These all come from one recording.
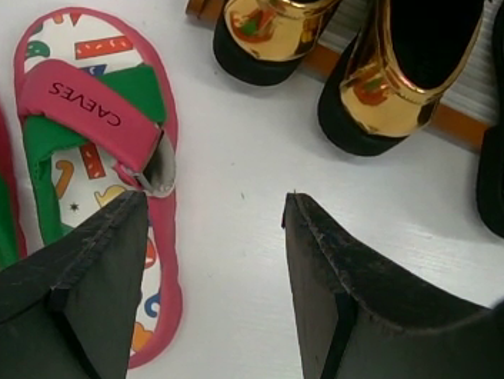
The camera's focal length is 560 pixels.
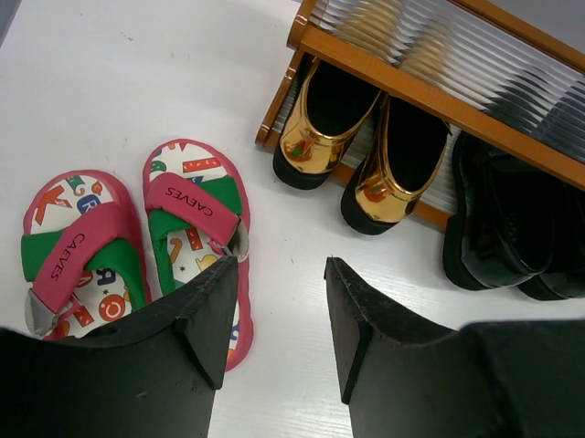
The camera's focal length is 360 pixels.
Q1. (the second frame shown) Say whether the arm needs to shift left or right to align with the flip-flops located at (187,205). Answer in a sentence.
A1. Compared with the jaws, the flip-flops located at (187,205) is off to the left.

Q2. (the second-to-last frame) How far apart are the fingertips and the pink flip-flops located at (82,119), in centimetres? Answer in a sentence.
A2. Distance from the claw tips to the pink flip-flops located at (82,119) is estimated at 20.6 centimetres.

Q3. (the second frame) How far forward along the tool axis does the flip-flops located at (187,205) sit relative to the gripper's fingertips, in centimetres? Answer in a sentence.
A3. Along the gripper's pointing direction, the flip-flops located at (187,205) lies ahead of the fingertips by 14.0 centimetres.

